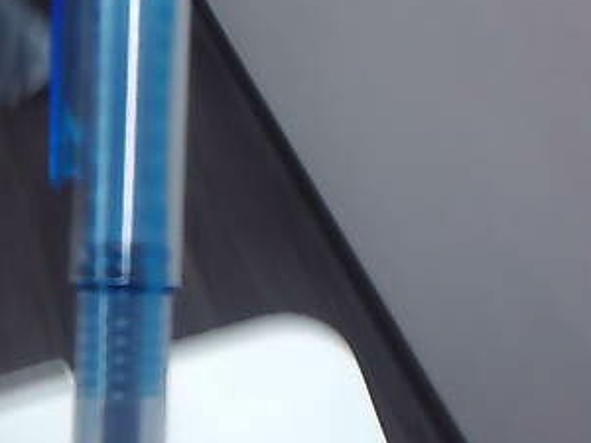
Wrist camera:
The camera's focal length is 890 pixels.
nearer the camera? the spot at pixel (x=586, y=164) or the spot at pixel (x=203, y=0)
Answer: spot at pixel (x=586, y=164)
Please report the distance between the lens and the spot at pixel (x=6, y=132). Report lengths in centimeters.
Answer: 181.4
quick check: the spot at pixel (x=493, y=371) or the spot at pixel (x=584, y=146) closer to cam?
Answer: spot at pixel (x=584, y=146)
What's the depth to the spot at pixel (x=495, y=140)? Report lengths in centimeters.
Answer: 100.7
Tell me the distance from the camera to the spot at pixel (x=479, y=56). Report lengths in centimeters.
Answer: 99.7
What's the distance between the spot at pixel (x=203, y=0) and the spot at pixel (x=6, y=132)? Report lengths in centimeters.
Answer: 54.5
